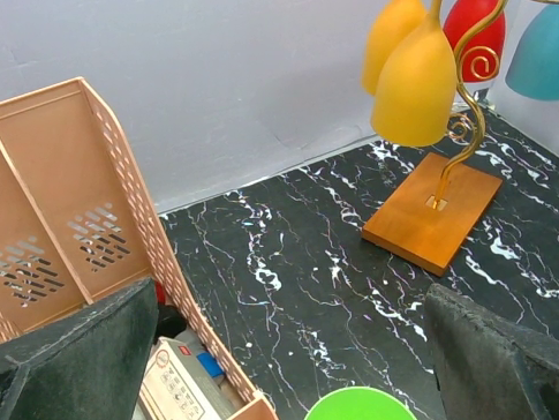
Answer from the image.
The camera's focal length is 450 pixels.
pixel 346,211 or pixel 126,200 farther away ... Pixel 346,211
depth of pixel 218,388 ... 43.2 cm
lens-to-pixel 512,263 distance ... 57.9 cm
more distant of pixel 104,80 / pixel 35,103 ... Pixel 104,80
measured depth of pixel 456,197 ... 64.5 cm
range pixel 346,211 to pixel 218,388 ... 32.8 cm
